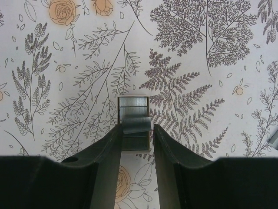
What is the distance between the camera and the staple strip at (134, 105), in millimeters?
165
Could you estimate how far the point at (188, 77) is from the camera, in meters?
0.171
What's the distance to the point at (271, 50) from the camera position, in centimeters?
17.4
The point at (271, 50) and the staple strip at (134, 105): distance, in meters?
0.152
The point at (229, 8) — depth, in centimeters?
17.1
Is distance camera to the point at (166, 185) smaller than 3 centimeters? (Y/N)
N
